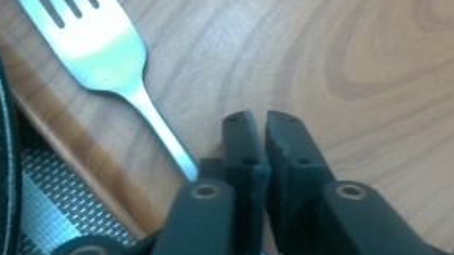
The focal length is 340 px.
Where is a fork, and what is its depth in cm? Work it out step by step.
Pixel: (102, 51)
Edge pixels: (90, 89), (146, 51)
Apparent size = √((146 − 90)² + (89 − 51)²) = 68 px
Actual size ≈ 2.0 cm
Depth = focal length × actual size ÷ apparent size = 340 × 2.0 ÷ 68 = 10.0 cm
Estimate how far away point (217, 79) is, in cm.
10.8
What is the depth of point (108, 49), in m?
0.100
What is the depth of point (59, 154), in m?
0.096
